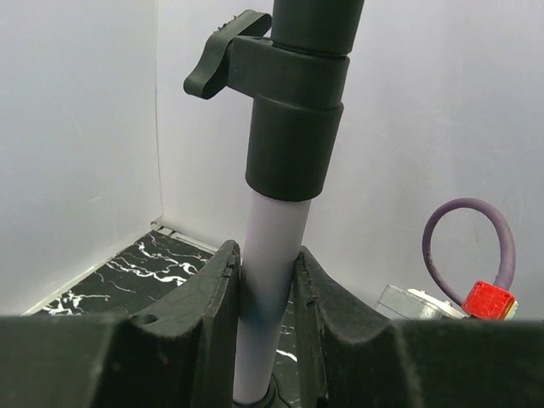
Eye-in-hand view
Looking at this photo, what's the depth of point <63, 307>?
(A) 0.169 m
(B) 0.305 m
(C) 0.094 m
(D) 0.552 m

D

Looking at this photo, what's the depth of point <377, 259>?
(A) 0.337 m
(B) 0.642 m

B

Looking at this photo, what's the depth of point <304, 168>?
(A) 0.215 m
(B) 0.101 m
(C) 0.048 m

B

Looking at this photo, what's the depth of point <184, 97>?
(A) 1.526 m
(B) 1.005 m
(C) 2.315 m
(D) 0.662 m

D

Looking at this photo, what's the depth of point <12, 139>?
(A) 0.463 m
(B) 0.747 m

A

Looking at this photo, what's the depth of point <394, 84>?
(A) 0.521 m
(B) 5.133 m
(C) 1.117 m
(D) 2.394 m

A

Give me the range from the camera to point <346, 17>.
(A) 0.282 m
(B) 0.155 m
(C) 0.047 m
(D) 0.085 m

D

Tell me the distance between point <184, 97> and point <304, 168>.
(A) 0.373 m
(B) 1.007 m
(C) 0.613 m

C

